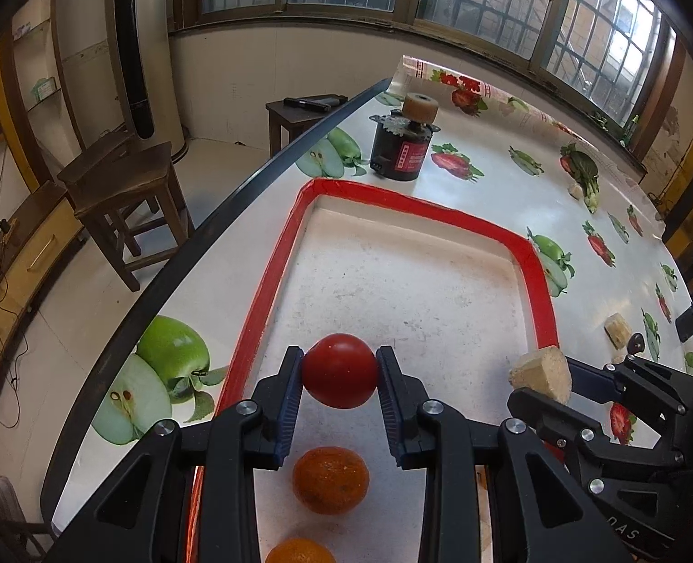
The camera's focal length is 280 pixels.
camera distance pixel (515, 176) minus pixel (479, 367) = 17.2 centimetres.
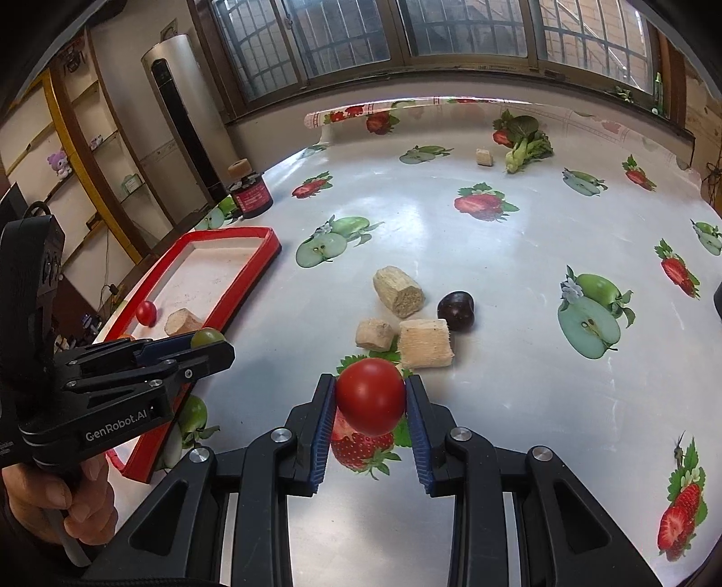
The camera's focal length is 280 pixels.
camera distance pixel (158, 333) minus the red tomato seen at (371, 395) = 16.1 centimetres.
